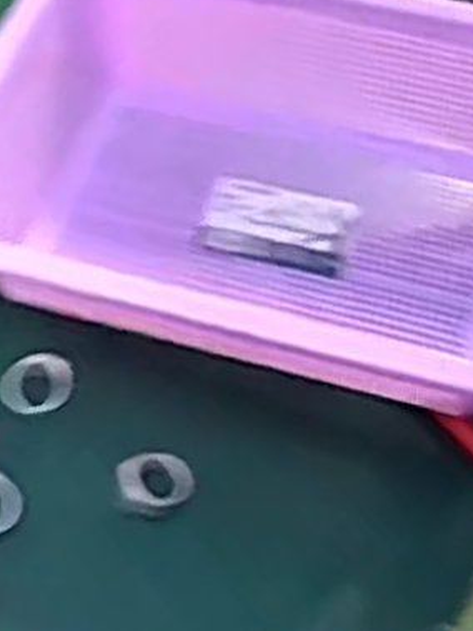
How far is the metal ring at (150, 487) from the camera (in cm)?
47.4
